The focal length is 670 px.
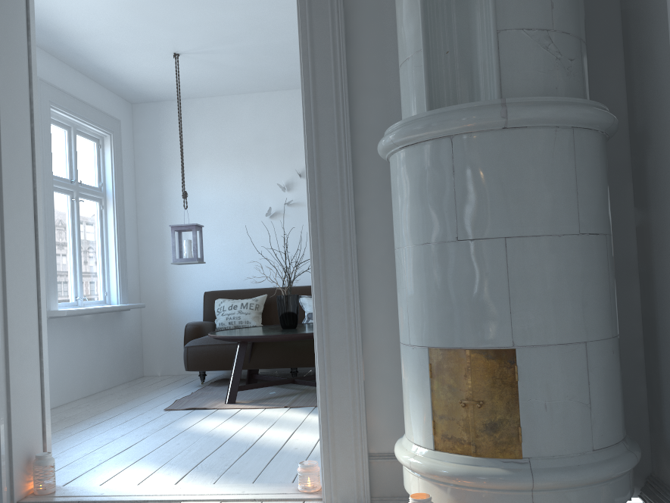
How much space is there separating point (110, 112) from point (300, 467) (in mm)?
4807

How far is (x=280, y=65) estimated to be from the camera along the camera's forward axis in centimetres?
603

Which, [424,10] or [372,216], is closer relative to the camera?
[424,10]

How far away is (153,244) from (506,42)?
17.9ft

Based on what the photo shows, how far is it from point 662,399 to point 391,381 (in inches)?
37.5

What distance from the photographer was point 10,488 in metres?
2.74

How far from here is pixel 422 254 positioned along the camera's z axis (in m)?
2.07

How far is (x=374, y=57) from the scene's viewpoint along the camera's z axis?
8.67 feet

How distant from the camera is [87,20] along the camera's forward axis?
4809mm

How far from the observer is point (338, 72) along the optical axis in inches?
102

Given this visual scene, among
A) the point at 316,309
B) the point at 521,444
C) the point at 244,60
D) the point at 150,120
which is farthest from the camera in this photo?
the point at 150,120

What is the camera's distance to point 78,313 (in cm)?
516

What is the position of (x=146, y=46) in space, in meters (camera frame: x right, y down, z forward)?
(-1.51, -1.64, 5.39)

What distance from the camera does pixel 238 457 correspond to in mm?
3343

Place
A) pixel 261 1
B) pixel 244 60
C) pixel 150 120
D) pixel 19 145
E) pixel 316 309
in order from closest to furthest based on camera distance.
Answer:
pixel 316 309 → pixel 19 145 → pixel 261 1 → pixel 244 60 → pixel 150 120

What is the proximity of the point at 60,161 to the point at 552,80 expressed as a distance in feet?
15.4

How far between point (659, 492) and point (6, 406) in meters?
2.53

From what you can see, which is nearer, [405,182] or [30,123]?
[405,182]

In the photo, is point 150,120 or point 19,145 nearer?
point 19,145

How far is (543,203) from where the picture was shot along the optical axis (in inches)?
76.0

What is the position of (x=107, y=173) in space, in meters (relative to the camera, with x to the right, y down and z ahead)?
(-2.14, -0.73, 6.31)

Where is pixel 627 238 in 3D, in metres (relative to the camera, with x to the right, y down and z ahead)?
(1.08, -0.05, 2.50)

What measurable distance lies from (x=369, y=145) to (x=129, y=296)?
4.61 meters
